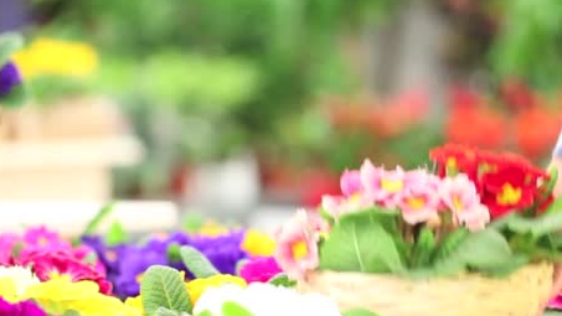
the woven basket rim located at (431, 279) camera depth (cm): 155
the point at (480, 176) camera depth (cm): 160
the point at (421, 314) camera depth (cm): 156
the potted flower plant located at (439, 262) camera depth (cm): 156
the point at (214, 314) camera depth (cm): 153
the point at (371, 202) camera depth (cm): 158
